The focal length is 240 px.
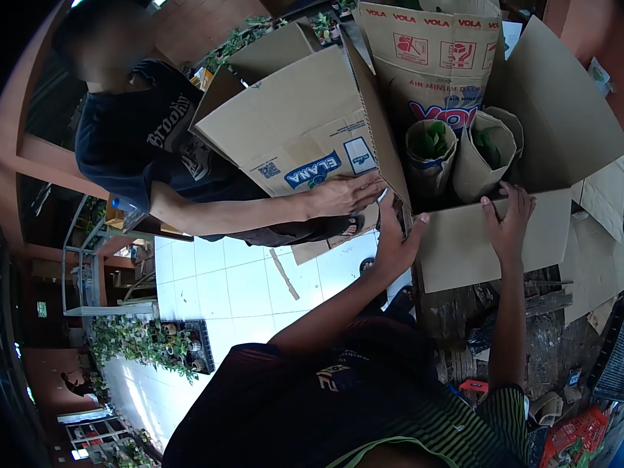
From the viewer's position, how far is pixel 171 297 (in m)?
2.074

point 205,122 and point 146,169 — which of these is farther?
point 146,169

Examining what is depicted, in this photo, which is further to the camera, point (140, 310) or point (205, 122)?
point (140, 310)

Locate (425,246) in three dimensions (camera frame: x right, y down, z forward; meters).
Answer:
(0.222, 0.023, 0.432)

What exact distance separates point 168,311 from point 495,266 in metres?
2.656

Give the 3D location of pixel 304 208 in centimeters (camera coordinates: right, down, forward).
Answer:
(-1.4, -4.5, 42.8)

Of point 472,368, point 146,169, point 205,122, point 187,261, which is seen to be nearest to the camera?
point 205,122

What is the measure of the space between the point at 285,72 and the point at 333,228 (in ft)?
3.828

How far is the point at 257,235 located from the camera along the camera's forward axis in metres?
0.908

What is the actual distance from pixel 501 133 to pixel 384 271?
0.325 meters

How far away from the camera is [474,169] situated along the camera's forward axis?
12.92 inches

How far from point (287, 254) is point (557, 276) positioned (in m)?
1.514

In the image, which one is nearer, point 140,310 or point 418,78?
point 418,78

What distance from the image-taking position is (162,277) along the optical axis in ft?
7.190

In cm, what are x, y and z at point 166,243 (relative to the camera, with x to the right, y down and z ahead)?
(-161.7, 8.8, 229.7)

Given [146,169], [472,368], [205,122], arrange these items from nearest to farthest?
[205,122]
[146,169]
[472,368]

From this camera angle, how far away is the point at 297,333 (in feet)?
1.203

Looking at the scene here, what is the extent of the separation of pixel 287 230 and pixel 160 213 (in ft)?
2.168

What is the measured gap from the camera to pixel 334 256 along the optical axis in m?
1.507

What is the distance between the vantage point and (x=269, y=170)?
1.352 ft

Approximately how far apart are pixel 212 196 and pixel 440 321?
76.8cm

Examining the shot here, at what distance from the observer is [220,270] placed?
6.204 feet

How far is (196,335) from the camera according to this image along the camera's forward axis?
6.104 ft
